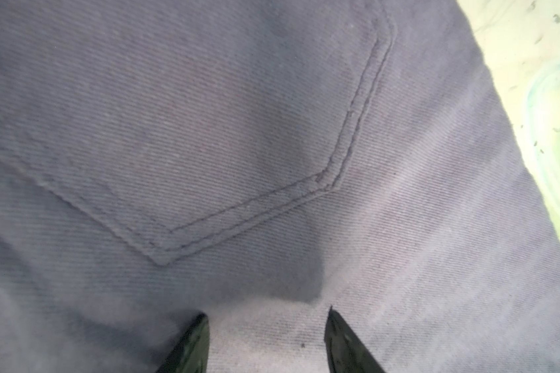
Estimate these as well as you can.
To be level with the back pocket at (x=233, y=148), the gripper must still advance 18 millimeters.
In its own frame, the gripper should go toward the back pocket at (x=233, y=148) by 14 millimeters left and 62 millimeters up.
